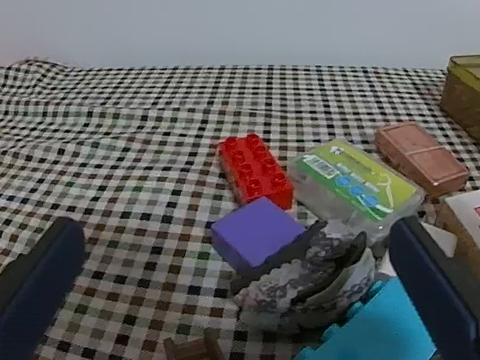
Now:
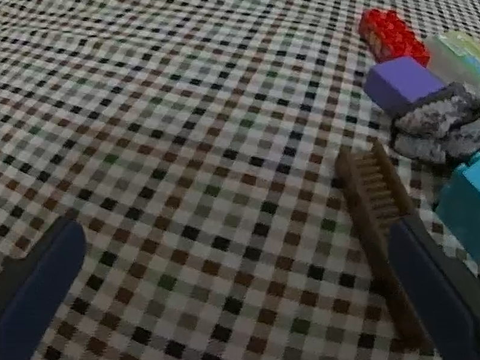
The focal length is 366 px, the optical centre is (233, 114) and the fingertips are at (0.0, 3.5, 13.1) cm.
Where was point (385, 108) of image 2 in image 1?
[235, 268]
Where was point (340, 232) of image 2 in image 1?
out of view
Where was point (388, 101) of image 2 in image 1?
[234, 263]
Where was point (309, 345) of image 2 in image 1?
out of view
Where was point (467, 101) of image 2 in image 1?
[326, 250]
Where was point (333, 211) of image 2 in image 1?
out of view
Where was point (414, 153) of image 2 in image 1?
[260, 327]
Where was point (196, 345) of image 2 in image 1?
out of view
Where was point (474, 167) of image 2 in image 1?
[320, 353]
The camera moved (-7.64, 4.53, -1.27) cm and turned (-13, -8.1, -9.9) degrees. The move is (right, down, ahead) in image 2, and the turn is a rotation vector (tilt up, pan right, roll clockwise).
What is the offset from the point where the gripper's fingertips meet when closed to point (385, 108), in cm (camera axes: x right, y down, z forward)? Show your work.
In image 1: (235, 268)
Lens distortion: too large to triangulate
Depth by eye ≈ 21.2 cm
Right of the camera ≈ 9.4 cm
Down from the camera ≈ -0.4 cm
Offset = (right, down, depth) - fingertips = (9.4, -0.4, 21.2) - (0.0, 3.5, 13.1) = (9.4, -3.9, 8.1) cm
Between the fingers? no
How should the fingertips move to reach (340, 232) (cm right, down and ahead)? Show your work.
In image 1: out of view, so can't triangulate
Depth by eye ≈ 15.4 cm
Right of the camera ≈ 4.8 cm
Down from the camera ≈ 5.3 cm
Offset = (right, down, depth) - fingertips = (4.8, 5.3, 15.4) - (0.0, 3.5, 13.1) = (4.8, 1.8, 2.3) cm
Between the fingers? no
